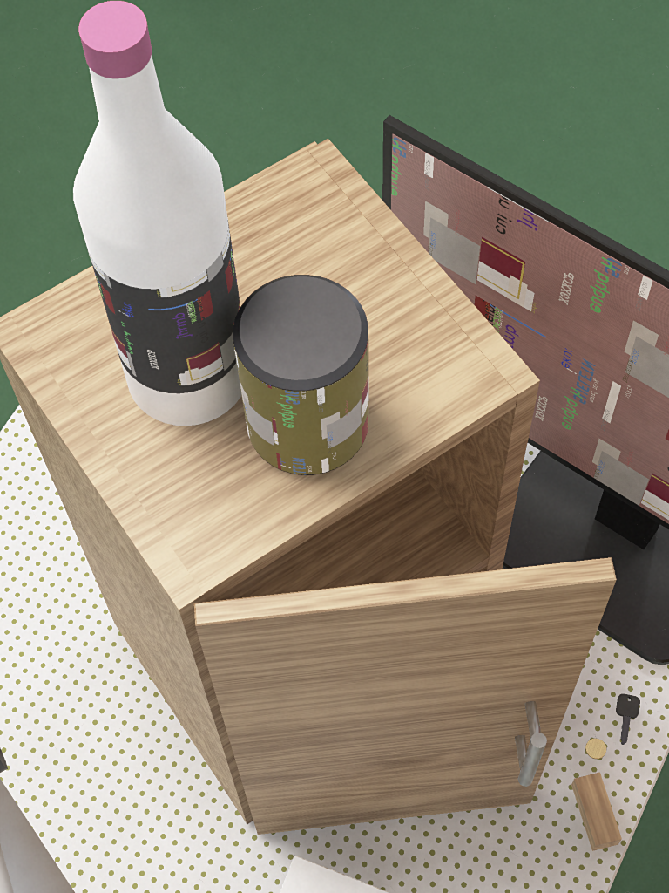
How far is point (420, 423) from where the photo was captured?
2.955 ft

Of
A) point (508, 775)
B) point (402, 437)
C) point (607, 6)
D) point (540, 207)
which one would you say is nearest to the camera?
point (402, 437)

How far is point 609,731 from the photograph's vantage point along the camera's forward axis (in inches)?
52.90

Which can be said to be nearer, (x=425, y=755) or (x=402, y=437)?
(x=402, y=437)

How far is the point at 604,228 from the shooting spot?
7.746 ft

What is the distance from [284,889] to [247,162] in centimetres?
145.8

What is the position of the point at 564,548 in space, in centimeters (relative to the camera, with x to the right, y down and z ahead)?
(21.9, 9.7, 141.6)

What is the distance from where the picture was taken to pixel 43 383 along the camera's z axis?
919 mm

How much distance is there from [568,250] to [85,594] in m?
0.592

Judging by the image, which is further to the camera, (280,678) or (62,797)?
(62,797)

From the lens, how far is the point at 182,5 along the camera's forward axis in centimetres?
259.8

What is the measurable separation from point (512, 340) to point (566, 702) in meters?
0.334

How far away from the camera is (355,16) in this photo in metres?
2.578

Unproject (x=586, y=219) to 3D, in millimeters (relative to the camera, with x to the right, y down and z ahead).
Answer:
(402, -362, 2369)

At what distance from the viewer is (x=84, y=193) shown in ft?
2.423

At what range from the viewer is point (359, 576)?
1.128 metres

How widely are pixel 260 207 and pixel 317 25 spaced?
1.691 meters
